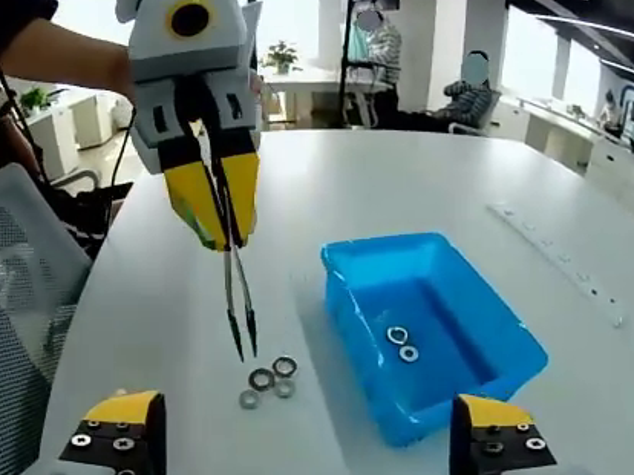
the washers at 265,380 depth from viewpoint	0.215 m
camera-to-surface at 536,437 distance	0.088 m
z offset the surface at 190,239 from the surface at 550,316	0.091 m
